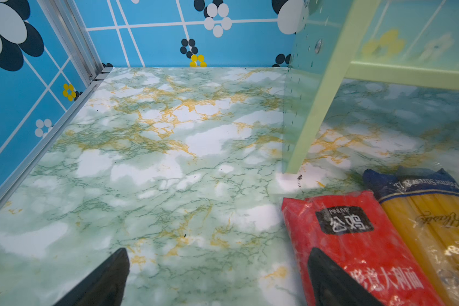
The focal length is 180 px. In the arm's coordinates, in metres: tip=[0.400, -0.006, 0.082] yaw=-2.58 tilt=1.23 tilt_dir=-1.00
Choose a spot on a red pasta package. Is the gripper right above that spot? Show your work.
Red pasta package: at (397, 292)
Where the gripper would land: (215, 286)
Offset right in the image ≈ 0.116 m
Offset up in the image ≈ -0.009 m
Image right, in the arm's axes = (cos(yaw), sin(yaw)) = (cos(-2.58), sin(-2.58)) = (-0.846, -0.533)
Image up, in the arm's axes = (-sin(yaw), cos(yaw)) = (0.533, -0.846)
Move = offset right * image right + offset up * image up = 0.116 * (-0.846, -0.533) + (-0.009) * (0.533, -0.846) = (-0.103, -0.054) m
Target = tip + move = (0.400, -0.006) + (-0.103, -0.054) = (0.297, -0.060) m
Distance to move = sqrt((-0.103)^2 + (-0.054)^2) = 0.116 m
Lined up (within 0.02 m)? 0.116 >= 0.02, so no
